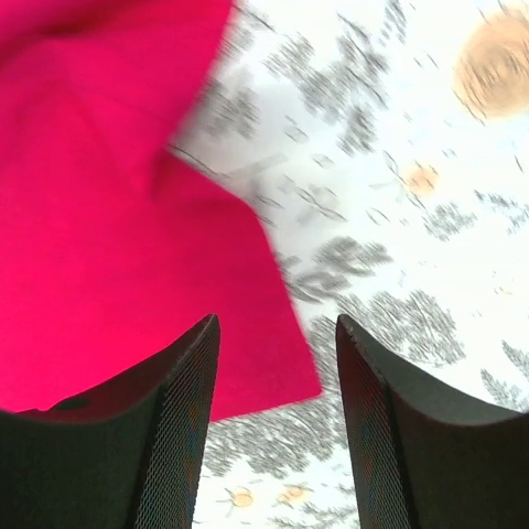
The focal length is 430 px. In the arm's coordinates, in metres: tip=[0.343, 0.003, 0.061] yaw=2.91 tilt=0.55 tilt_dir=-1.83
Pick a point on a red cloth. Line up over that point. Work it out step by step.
Red cloth: at (79, 247)
Where the gripper would land: (276, 277)
Error right in the image ≈ -0.086 m
Error up in the image ≈ 0.015 m
Image right, in the arm's axes = (cos(yaw), sin(yaw)) = (cos(2.91), sin(2.91)) = (-0.973, 0.230)
Image up, in the arm's axes = (-sin(yaw), cos(yaw)) = (-0.230, -0.973)
Move = error right * image right + error up * image up = -0.086 * (-0.973, 0.230) + 0.015 * (-0.230, -0.973) = (0.080, -0.034) m
Target = tip + move = (0.343, 0.003) + (0.080, -0.034) = (0.423, -0.031) m
Distance to move = sqrt(0.080^2 + (-0.034)^2) = 0.087 m
Lined up to begin with (within 0.02 m)? 0.087 >= 0.02, so no
